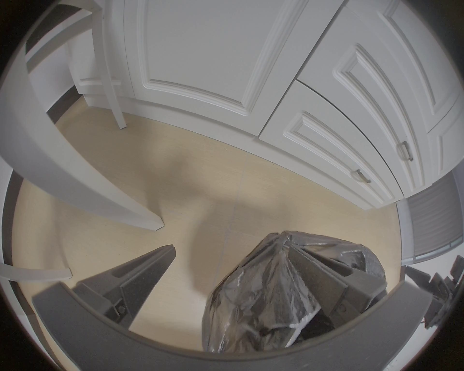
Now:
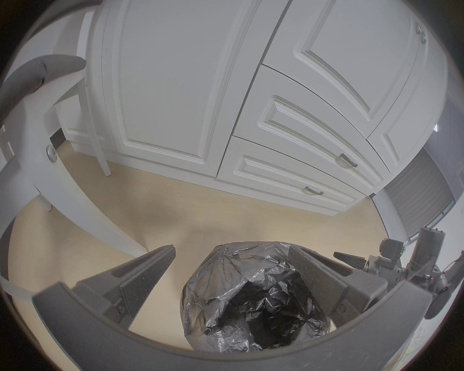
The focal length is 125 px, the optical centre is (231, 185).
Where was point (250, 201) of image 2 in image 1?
[290, 174]
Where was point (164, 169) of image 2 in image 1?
[192, 121]
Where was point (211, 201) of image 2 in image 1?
[246, 167]
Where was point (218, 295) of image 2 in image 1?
[294, 325]
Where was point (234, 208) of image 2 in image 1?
[273, 180]
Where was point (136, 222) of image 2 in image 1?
[150, 184]
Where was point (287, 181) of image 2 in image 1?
[341, 158]
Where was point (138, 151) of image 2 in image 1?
[161, 95]
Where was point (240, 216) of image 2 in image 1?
[278, 190]
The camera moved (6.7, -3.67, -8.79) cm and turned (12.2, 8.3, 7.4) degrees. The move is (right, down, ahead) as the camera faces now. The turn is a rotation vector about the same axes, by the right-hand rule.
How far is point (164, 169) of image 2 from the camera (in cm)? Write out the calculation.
Match in image 1: (192, 121)
Lens distortion: too large to triangulate
Depth ≈ 44.5 cm
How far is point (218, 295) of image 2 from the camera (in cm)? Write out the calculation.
Match in image 1: (294, 325)
Lens distortion: too large to triangulate
Depth ≈ 12.4 cm
